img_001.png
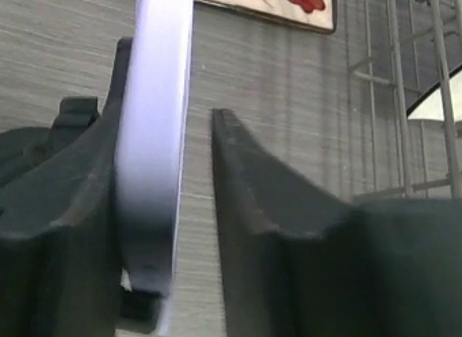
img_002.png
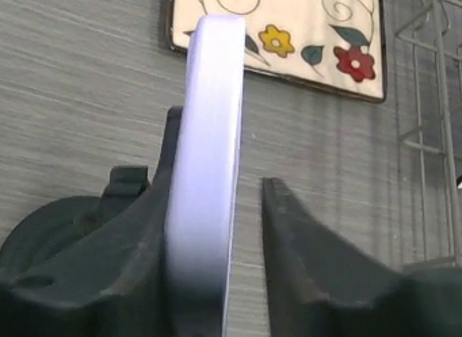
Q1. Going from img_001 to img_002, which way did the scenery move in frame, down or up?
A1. down

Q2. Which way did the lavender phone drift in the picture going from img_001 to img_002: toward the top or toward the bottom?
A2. toward the bottom

